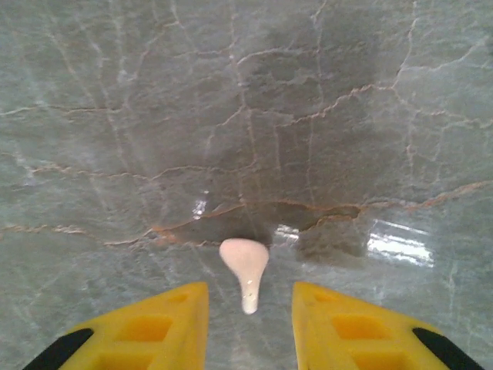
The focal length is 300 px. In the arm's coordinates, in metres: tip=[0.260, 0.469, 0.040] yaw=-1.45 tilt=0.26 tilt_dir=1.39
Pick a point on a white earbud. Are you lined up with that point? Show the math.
White earbud: pixel (244, 260)
Spot straight below the gripper: (257, 278)
Gap right in the image ≈ -0.004 m
Gap up in the image ≈ 0.007 m
Image right, in the arm's axes = (cos(yaw), sin(yaw)) = (cos(-1.45), sin(-1.45)) = (0.121, -0.993)
Image up, in the arm's axes = (-sin(yaw), cos(yaw)) = (0.993, 0.121)
Move = gap right * image right + gap up * image up = -0.004 * (0.121, -0.993) + 0.007 * (0.993, 0.121) = (0.006, 0.005) m
Goal = tip + move = (0.260, 0.469) + (0.006, 0.005) = (0.266, 0.474) m
Length of the move = sqrt(0.006^2 + 0.005^2) = 0.008 m
Lined up (within 0.02 m)? 0.008 < 0.02, so yes
